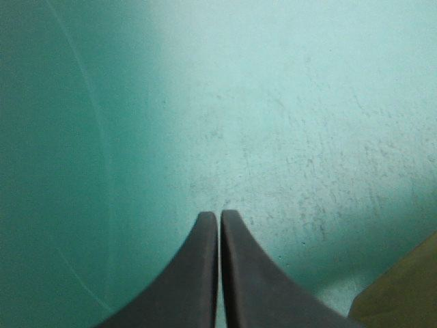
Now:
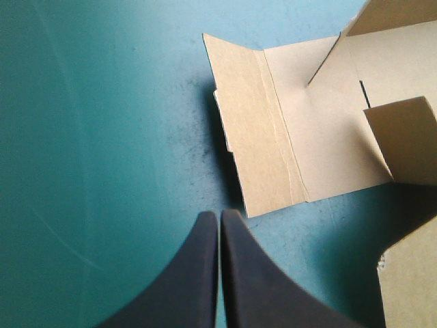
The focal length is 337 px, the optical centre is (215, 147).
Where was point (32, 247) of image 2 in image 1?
[54, 288]
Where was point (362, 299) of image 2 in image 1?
out of view
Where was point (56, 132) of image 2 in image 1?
[87, 176]
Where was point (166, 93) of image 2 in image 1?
[192, 144]
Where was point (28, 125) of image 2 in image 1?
[62, 168]
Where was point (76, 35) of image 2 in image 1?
[113, 88]
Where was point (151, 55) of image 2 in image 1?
[180, 107]
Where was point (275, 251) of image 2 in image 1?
hidden
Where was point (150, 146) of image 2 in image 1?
[174, 193]
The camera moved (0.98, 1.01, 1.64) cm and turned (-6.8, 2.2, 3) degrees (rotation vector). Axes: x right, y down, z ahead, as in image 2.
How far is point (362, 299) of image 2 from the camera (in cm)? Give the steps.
Same point in image 1: out of view, so can't triangulate
Depth ≈ 34.3 cm
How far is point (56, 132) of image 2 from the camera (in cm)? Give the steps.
Same point in image 1: (87, 176)
Lens distortion: small
Without the rotation = (87, 176) rotated by (6.8, -2.2, -3) degrees = (73, 143)
Parallax in x = 73 − 56 = 17 px
Pixels from centre = 73 − 215 = -142 px
Depth = (focal length × move right − pixels from centre × move ahead) ÷ parallax = (337 × 0.98 − (-142) × 1.64) ÷ 17 = (330.26 − (-232.88)) ÷ 17 = 563.14 ÷ 17 = 33.1 cm
